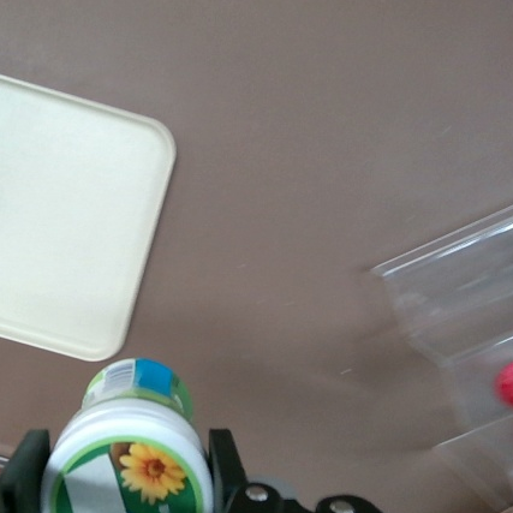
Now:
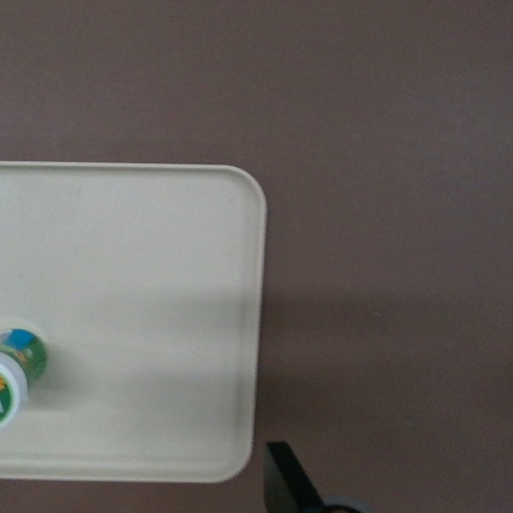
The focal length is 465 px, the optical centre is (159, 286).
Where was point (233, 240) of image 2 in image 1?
[145, 179]
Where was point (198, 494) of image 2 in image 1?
[75, 370]
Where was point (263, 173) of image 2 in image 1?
[179, 134]
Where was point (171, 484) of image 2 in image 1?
[55, 357]
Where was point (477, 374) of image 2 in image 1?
[304, 331]
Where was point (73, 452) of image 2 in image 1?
out of view
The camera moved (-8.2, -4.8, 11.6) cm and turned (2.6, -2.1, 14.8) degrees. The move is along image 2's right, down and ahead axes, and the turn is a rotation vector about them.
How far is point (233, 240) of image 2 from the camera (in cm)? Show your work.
Match in image 1: (145, 179)
Lens distortion: small
Corrected for the turn = (145, 179) rotated by (-2.6, 2.1, -14.8) degrees = (138, 206)
Disparity in x = 138 - 233 = -95 px
Pixels from centre = 138 - 159 = -21 px
Depth = (focal length × move right - pixels from centre × move ahead) / disparity = (465 × (-8.2) - (-21) × 11.6) / (-95) = (-3813 - (-243.6)) / (-95) = -3569.4 / (-95) = 37.6 cm
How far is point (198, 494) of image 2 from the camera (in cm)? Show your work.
Match in image 1: (75, 370)
Lens distortion: small
Corrected for the turn = (75, 370) rotated by (-2.6, 2.1, -14.8) degrees = (119, 408)
Disparity in y = 408 - 494 = -86 px
Pixels from centre = 408 - 286 = 122 px
Depth = (focal length × move down - pixels from centre × move ahead) / disparity = (465 × (-4.8) - 122 × 11.6) / (-86) = (-2232 - 1415.2) / (-86) = -3647.2 / (-86) = 42.4 cm
